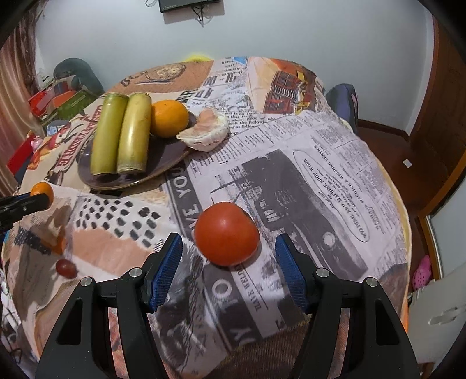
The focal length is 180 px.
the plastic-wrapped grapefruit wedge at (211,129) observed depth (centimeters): 21
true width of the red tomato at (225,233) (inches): 2
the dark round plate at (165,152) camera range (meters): 0.22
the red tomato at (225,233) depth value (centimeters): 12
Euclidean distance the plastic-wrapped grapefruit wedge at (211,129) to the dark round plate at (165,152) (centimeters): 7
